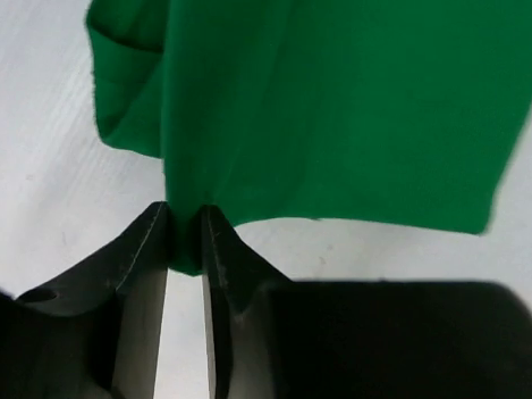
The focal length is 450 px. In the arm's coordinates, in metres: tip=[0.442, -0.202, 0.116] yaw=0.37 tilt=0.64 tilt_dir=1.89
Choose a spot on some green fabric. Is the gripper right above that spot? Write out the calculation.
Green fabric: at (326, 49)
Spot straight below the gripper: (185, 212)
Gap right in the image ≈ 0.065 m
Gap up in the image ≈ 0.054 m
Image right, in the arm's axes = (cos(yaw), sin(yaw)) = (cos(0.37), sin(0.37)) = (0.932, 0.362)
Image up, in the arm's axes = (-sin(yaw), cos(yaw)) = (-0.362, 0.932)
Move = gap right × image right + gap up × image up = 0.065 × (0.932, 0.362) + 0.054 × (-0.362, 0.932) = (0.041, 0.074) m
New position = tip + move = (0.442, -0.202) + (0.041, 0.074) = (0.483, -0.128) m
Length of the move = √(0.041² + 0.074²) = 0.085 m
Lined up (within 0.02 m)? 0.085 ≥ 0.02, so no
